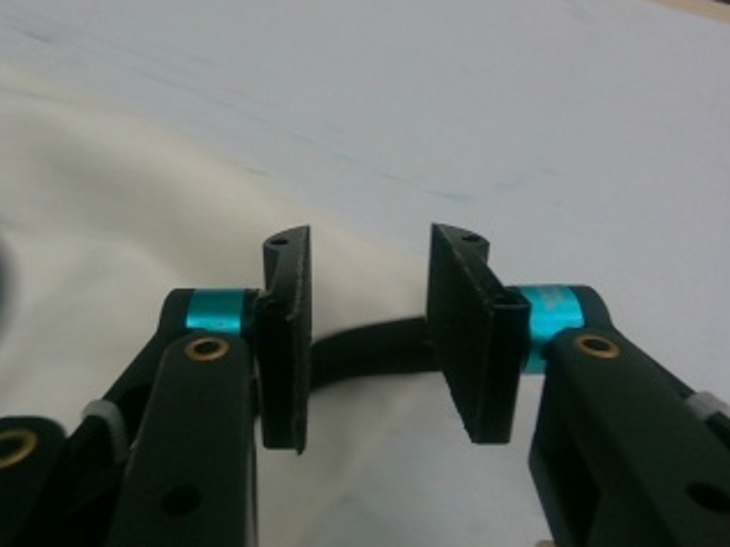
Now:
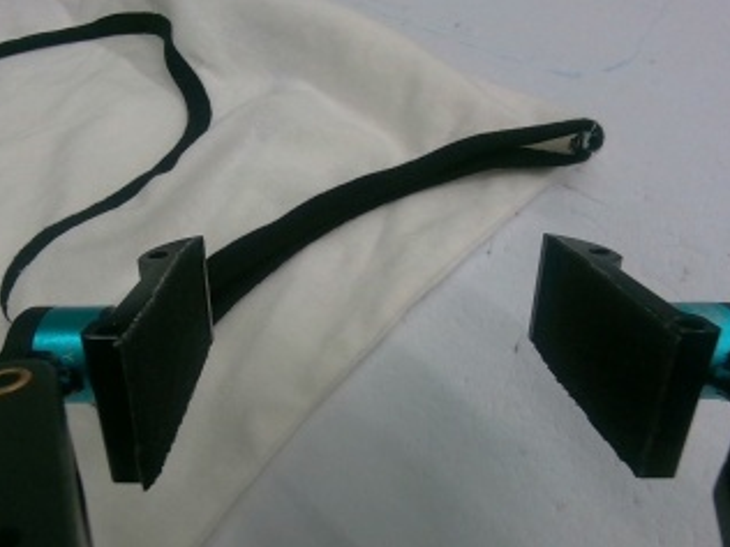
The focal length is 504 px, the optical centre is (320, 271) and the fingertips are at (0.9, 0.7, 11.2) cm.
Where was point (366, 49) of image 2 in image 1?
[200, 202]
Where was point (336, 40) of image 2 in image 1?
[164, 191]
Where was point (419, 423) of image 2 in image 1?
out of view
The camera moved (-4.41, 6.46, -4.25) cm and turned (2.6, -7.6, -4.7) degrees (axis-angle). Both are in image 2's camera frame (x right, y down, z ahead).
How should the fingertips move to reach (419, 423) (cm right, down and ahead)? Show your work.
Same point in image 1: out of view, so can't triangulate
Depth by eye ≈ 12.6 cm
Right of the camera = (x - centre x) × depth / focal length = (419 - 320) × 12.6 / 504 = 2.5 cm
Down from the camera = (y - centre y) × depth / focal length = (423 - 271) × 12.6 / 504 = 3.8 cm
From the fingertips = (right, down, depth) - fingertips = (2.5, 3.8, 12.6) - (0.9, 0.7, 11.2) = (1.6, 3.1, 1.4) cm
Between the fingers? no
